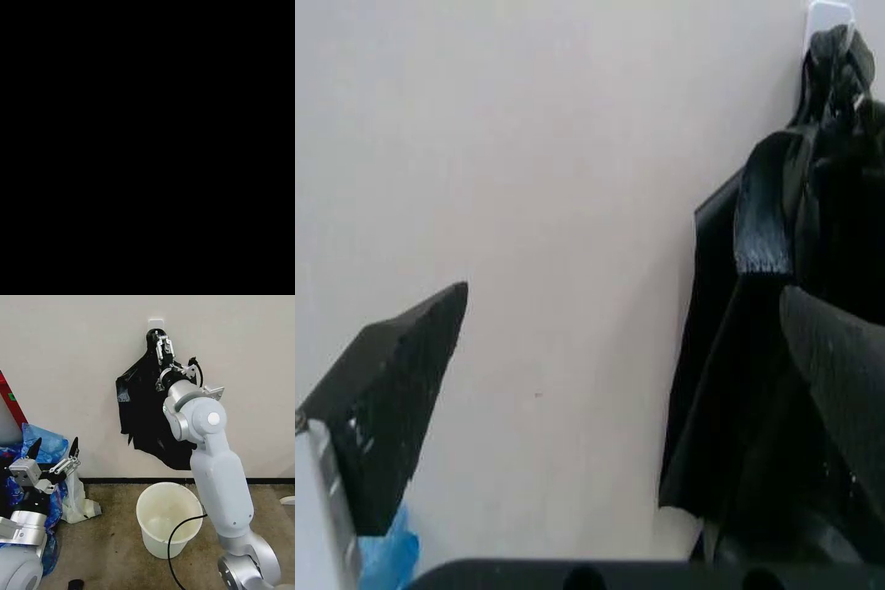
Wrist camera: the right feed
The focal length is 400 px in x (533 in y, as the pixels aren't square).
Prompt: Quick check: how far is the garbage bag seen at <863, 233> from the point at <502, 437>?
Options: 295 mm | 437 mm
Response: 437 mm

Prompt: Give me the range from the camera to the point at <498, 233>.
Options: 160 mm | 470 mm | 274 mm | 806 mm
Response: 470 mm

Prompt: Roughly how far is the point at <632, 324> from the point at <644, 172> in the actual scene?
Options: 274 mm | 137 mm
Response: 137 mm

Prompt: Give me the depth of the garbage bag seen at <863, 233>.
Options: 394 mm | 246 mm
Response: 394 mm

